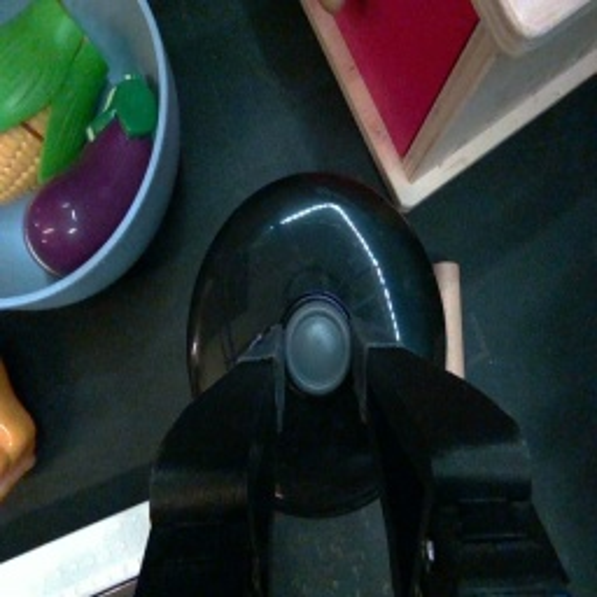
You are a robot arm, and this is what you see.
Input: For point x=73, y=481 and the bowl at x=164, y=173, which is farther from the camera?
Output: point x=73, y=481
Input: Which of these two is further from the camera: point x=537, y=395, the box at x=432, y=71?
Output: point x=537, y=395
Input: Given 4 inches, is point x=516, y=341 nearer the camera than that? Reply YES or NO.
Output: NO
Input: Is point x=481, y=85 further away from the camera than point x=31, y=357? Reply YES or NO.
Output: NO
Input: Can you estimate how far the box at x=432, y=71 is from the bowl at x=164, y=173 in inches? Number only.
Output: 4.4
